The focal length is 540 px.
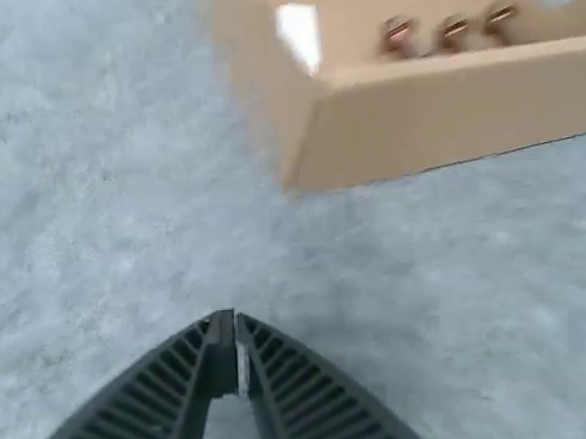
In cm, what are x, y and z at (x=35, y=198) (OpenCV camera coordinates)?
(-10.3, -0.8, 21.2)

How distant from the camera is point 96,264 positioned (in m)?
0.20

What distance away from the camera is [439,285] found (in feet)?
0.76

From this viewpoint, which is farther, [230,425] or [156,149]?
[156,149]

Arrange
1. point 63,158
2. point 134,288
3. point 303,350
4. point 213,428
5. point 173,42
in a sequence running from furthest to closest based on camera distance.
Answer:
point 173,42
point 63,158
point 134,288
point 213,428
point 303,350

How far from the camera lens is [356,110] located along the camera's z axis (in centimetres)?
20.0

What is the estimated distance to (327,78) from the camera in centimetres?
18.6

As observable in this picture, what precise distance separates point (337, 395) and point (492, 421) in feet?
0.44

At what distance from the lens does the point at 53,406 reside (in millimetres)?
174

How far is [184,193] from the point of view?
228 millimetres

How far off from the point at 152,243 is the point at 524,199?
0.18 meters

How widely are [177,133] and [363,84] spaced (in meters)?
0.10

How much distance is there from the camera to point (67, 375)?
180 millimetres

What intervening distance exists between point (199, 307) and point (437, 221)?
0.379 ft

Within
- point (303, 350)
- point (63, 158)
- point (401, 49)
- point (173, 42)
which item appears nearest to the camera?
point (303, 350)

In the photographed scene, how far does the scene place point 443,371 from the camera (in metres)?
0.21

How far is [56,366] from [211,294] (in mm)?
60

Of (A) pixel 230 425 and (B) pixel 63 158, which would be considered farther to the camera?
(B) pixel 63 158

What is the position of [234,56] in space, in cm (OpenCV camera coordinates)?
(-2.8, -7.8, 26.1)

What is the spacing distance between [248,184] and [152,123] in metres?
0.05

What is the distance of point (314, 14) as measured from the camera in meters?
0.30

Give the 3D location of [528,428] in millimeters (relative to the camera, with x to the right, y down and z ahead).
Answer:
(88, 78, 205)

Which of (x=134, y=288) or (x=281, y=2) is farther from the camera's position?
(x=281, y=2)
